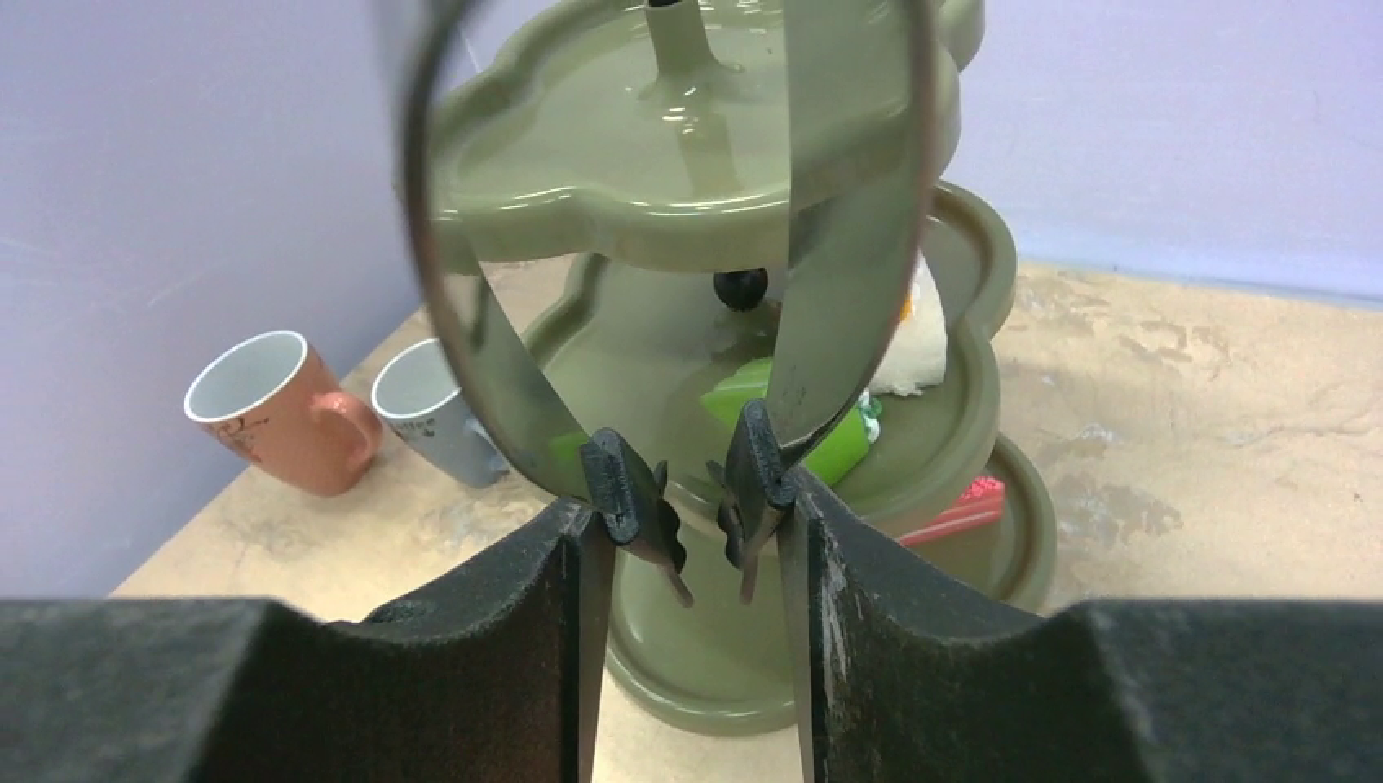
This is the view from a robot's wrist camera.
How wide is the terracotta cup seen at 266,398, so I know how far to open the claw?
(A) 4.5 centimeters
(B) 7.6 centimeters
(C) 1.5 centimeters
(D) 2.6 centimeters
B

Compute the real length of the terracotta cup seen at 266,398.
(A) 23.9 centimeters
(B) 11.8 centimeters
B

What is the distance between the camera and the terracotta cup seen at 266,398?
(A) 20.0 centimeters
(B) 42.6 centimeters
B

